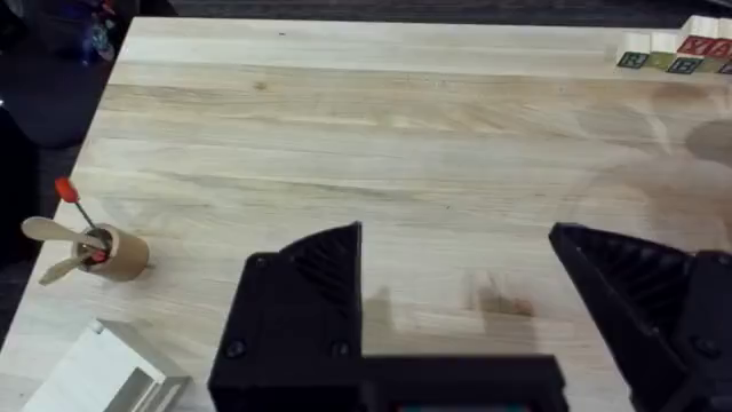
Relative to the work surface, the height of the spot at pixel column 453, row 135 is 0.0 cm.
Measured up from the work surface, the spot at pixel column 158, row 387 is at 3.8 cm.
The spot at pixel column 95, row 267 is 5.7 cm above the work surface.
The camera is 48.4 cm above the work surface.
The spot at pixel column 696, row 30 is 5.9 cm above the work surface.
